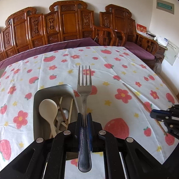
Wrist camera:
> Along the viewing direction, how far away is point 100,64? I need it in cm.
45.5
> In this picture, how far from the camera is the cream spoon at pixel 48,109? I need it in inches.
8.9
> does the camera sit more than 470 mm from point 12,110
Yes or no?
No.
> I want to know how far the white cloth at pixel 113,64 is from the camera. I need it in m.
0.462
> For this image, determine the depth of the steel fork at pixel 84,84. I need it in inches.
6.2
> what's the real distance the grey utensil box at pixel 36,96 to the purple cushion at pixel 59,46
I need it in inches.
34.8
